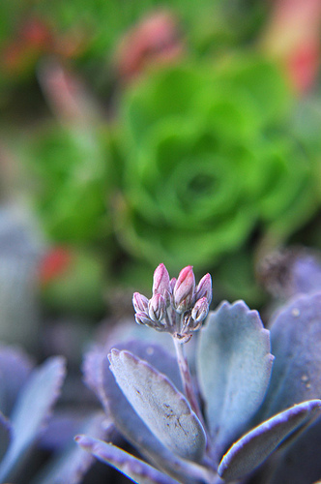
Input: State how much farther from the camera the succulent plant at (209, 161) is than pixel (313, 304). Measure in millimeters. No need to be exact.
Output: 134
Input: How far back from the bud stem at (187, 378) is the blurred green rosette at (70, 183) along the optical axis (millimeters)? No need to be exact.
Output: 177
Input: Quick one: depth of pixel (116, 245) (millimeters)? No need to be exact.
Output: 434
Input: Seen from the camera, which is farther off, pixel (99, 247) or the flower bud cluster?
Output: pixel (99, 247)
